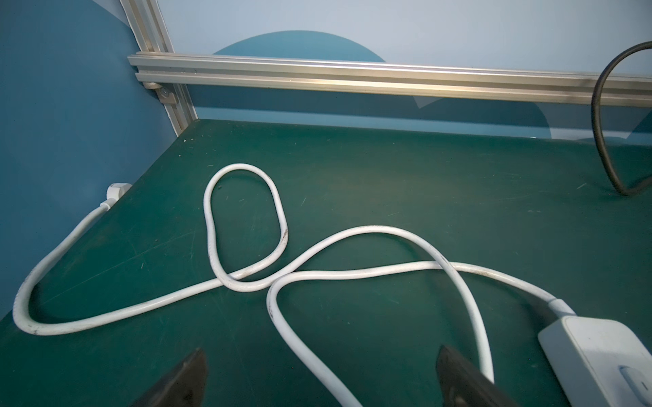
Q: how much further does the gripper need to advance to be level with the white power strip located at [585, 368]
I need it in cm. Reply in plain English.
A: The axial distance from the jaws to the white power strip located at [585, 368] is 1.5 cm.
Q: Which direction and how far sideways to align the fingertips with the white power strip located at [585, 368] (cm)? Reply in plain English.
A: Seen from the wrist camera, the white power strip located at [585, 368] is offset from the fingertips by 14.6 cm right.
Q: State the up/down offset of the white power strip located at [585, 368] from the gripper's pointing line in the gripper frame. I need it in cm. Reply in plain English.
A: The gripper-frame vertical offset from the gripper line to the white power strip located at [585, 368] comes out to 3.5 cm down.
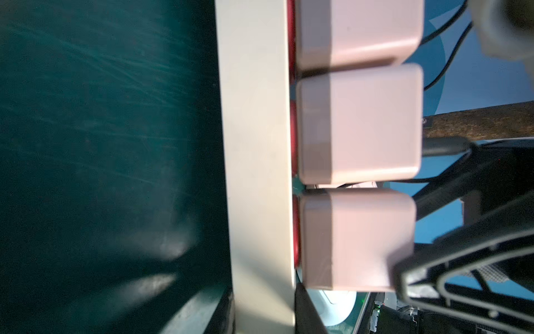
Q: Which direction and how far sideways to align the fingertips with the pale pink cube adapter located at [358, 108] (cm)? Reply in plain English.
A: Seen from the wrist camera, the pale pink cube adapter located at [358, 108] is offset from the fingertips by 3.2 cm right.
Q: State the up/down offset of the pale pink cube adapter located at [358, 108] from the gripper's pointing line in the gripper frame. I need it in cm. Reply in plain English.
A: The gripper-frame vertical offset from the gripper line to the pale pink cube adapter located at [358, 108] comes out to 8.0 cm up.
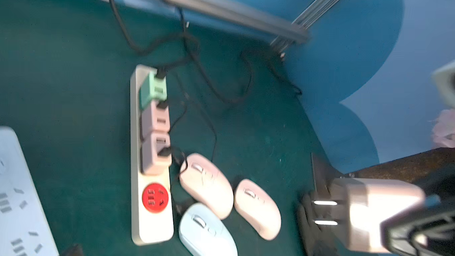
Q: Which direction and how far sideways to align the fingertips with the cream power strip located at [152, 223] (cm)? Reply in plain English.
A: Seen from the wrist camera, the cream power strip located at [152, 223] is offset from the fingertips by 5.3 cm left.
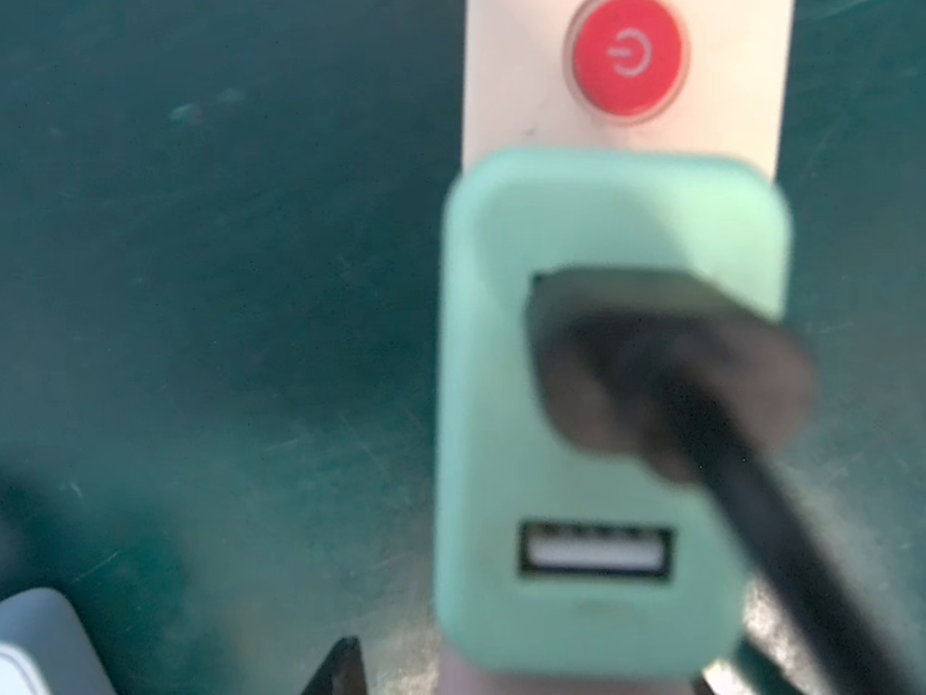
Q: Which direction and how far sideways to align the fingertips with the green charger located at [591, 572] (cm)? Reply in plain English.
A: Seen from the wrist camera, the green charger located at [591, 572] is offset from the fingertips by 0.7 cm right.
